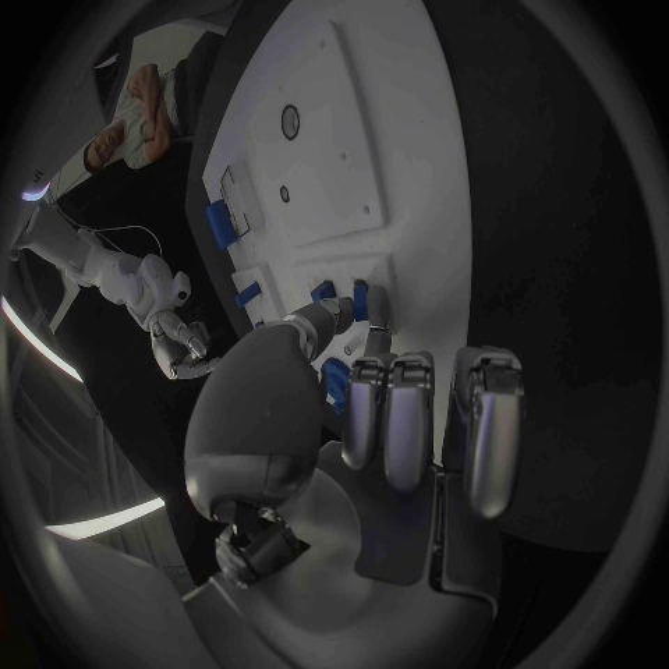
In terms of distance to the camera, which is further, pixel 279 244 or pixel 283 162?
pixel 279 244

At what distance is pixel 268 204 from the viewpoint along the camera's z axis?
0.176 m

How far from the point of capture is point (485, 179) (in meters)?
0.065

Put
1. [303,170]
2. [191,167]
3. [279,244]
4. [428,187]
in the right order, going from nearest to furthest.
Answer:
[428,187] → [303,170] → [279,244] → [191,167]

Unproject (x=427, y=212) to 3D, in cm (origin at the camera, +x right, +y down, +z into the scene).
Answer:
(5.0, -5.6, 9.0)

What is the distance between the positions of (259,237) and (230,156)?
99 mm

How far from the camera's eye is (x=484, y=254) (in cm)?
8.3

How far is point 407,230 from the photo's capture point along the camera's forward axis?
103 mm

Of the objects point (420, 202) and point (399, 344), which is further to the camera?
point (399, 344)

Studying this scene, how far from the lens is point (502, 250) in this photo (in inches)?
2.95

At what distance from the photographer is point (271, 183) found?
0.147m

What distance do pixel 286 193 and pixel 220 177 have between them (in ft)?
0.579

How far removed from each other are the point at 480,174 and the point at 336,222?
0.094 metres

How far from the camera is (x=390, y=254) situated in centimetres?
11.9

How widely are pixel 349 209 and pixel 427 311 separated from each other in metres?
0.076

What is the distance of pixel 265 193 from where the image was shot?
0.557 ft

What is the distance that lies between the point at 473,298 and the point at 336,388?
175 mm

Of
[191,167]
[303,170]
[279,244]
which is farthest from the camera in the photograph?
[191,167]

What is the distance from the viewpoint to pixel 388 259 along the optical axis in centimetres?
11.6

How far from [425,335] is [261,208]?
200 mm

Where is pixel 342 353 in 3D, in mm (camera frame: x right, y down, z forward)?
(5, 15, 221)

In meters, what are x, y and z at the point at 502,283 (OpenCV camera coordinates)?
(0.095, -0.024, 0.082)

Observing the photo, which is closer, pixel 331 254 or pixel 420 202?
pixel 420 202
